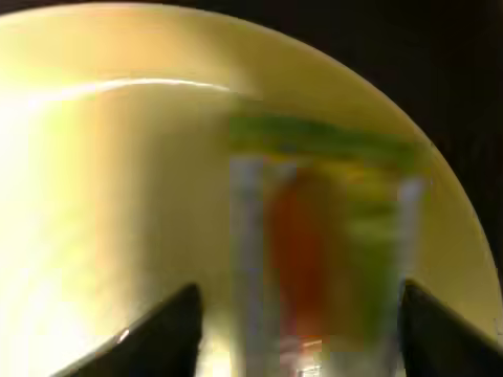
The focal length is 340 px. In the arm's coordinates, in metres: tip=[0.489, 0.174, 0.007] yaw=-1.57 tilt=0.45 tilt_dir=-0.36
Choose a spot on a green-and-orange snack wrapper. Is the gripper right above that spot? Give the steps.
Green-and-orange snack wrapper: pixel (312, 241)
Spot straight below the gripper: (290, 305)
Error right in the image ≈ 0.006 m
Error up in the image ≈ 0.019 m
Image right, in the arm's axes = (cos(yaw), sin(yaw)) = (cos(-1.57), sin(-1.57)) = (0.001, -1.000)
Image up, in the arm's axes = (-sin(yaw), cos(yaw)) = (1.000, 0.001)
Move = error right × image right + error up × image up = 0.006 × (0.001, -1.000) + 0.019 × (1.000, 0.001) = (0.019, -0.006) m
New position = tip + move = (0.489, 0.174) + (0.019, -0.006) = (0.508, 0.168) m
Distance to move = √(0.019² + (-0.006)²) = 0.01992 m
Lined up (within 0.02 m)? 0.01992 < 0.02, so yes
